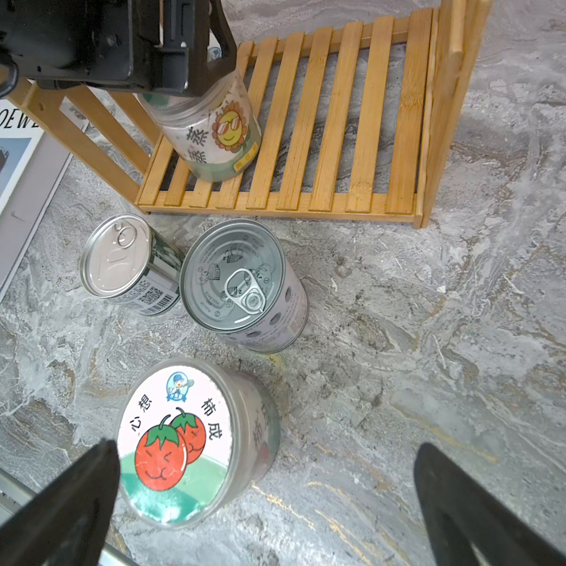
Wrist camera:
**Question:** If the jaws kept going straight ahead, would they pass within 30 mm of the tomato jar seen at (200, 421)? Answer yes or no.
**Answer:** no

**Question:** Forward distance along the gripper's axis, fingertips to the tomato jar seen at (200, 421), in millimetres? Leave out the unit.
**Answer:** 63

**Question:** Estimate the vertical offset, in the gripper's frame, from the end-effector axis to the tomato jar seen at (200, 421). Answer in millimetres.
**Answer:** down: 59

